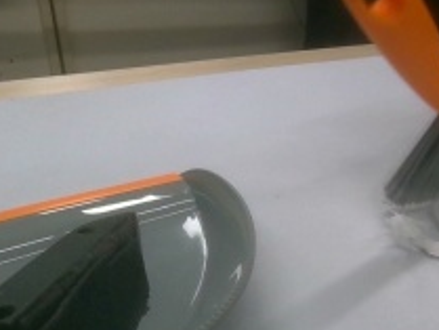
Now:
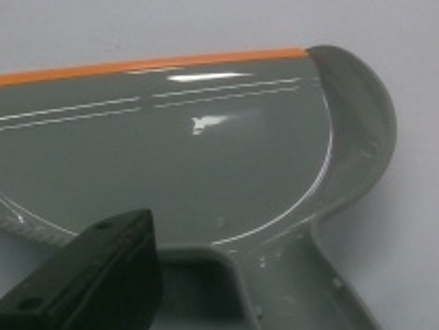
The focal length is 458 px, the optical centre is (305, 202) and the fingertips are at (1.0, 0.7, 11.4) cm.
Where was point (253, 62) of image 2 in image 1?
[136, 191]
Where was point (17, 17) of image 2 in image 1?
out of view
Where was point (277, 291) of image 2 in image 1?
out of view
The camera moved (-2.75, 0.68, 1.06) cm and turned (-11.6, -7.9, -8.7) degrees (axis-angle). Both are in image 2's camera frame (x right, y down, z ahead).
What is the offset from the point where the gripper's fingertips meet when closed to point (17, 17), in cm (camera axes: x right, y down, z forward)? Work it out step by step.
In image 1: out of view, so can't triangulate
Estimated depth ≈ 25.6 cm
Right of the camera ≈ -16.3 cm
Down from the camera ≈ -10.4 cm
Offset = (right, down, depth) − fingertips = (-16.3, -10.4, 25.6) − (1.0, 0.7, 11.4) = (-17.3, -11.1, 14.2) cm
Between the fingers? no
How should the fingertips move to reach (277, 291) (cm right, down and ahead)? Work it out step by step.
In image 1: out of view, so can't triangulate
Estimated depth ≈ 11.1 cm
Right of the camera = (x − centre x) × depth ÷ focal length = (277 − 305) × 11.1 ÷ 458 = -0.7 cm
Down from the camera = (y − centre y) × depth ÷ focal length = (291 − 202) × 11.1 ÷ 458 = 2.2 cm
Offset = (right, down, depth) − fingertips = (-0.7, 2.2, 11.1) − (1.0, 0.7, 11.4) = (-1.7, 1.5, -0.3) cm
Between the fingers? maybe
